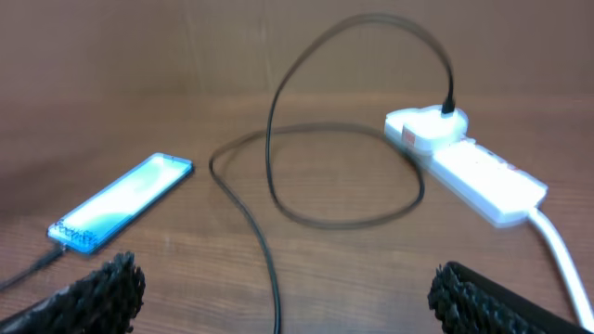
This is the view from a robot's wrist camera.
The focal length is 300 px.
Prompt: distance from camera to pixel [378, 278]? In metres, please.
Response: 0.251 metres.

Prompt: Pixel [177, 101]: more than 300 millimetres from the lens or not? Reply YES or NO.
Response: YES.

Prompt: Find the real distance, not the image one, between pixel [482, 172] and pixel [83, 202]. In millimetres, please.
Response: 458 millimetres.

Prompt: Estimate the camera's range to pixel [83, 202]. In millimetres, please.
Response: 362 millimetres.

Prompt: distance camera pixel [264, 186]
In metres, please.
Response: 0.362 metres.

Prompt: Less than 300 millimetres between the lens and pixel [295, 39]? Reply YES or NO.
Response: NO.

